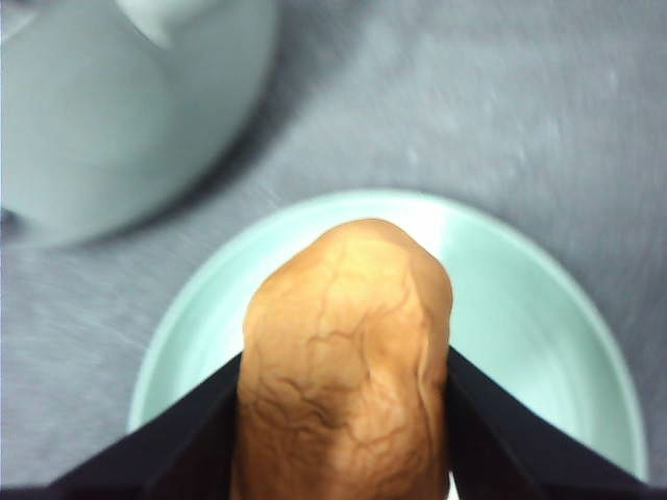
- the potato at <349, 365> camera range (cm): 9
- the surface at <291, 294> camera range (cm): 10
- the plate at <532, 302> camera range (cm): 20
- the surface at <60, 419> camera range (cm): 24
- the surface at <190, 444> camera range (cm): 8
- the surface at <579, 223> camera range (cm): 22
